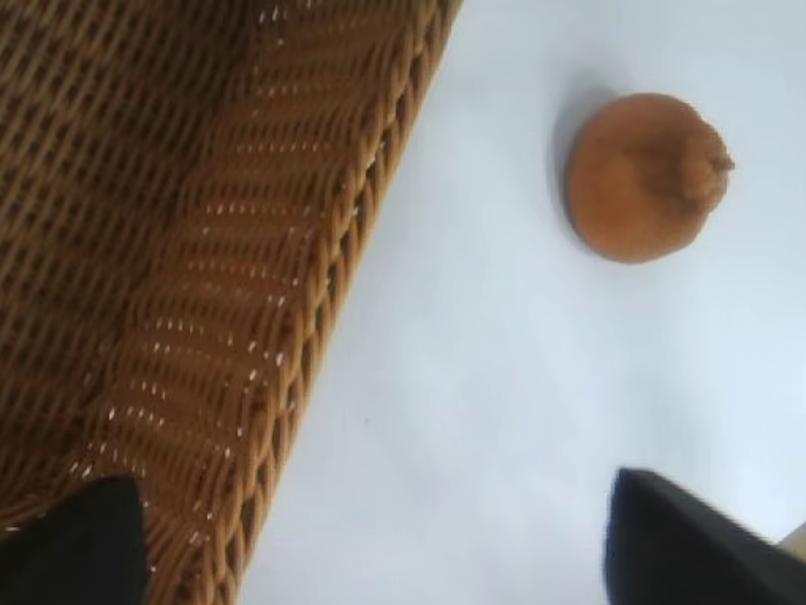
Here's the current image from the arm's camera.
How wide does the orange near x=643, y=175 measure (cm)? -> 8.1 cm
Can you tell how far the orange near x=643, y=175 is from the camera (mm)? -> 419 mm
